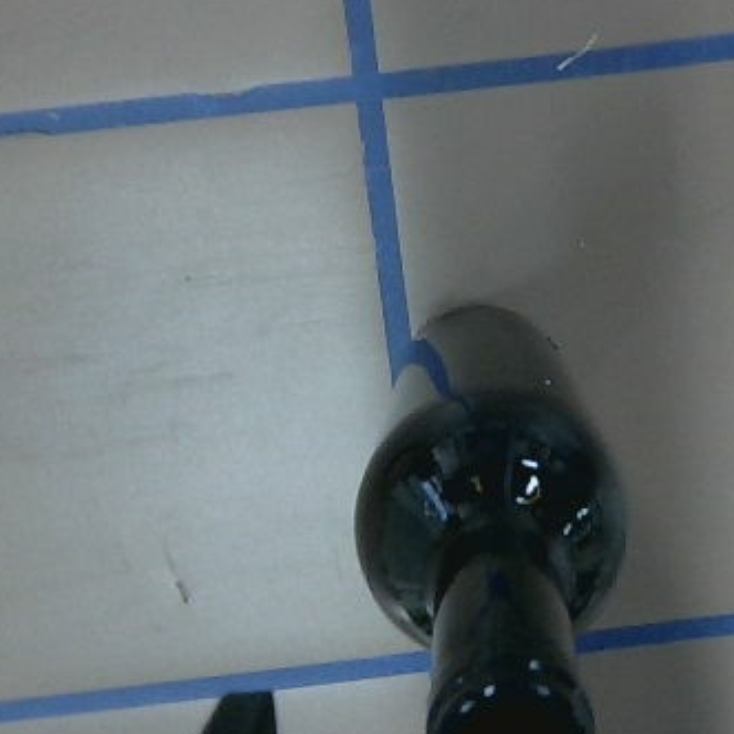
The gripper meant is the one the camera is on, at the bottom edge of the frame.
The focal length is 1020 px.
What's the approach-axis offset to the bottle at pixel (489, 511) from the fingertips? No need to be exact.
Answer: 3 in
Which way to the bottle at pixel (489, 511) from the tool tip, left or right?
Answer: left
